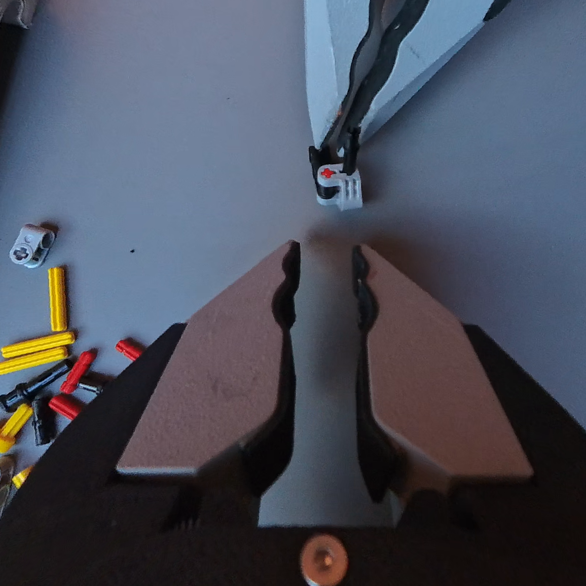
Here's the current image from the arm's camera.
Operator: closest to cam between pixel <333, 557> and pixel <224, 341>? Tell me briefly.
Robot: Pixel <333, 557>, by the look of it.
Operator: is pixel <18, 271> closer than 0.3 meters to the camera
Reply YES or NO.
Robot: YES.
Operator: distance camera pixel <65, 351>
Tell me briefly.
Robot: Pixel <65, 351> sits about 0.15 meters away.
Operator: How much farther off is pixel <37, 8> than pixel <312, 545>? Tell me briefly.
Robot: Around 0.12 meters, I think.
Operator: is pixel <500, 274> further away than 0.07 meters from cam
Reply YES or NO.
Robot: YES.
